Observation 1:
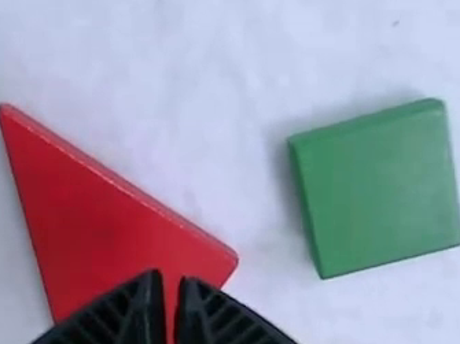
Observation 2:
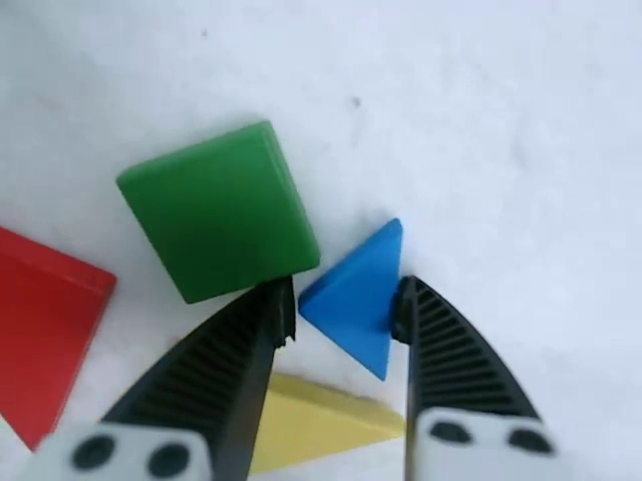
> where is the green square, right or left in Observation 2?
left
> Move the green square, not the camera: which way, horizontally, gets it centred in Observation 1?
left
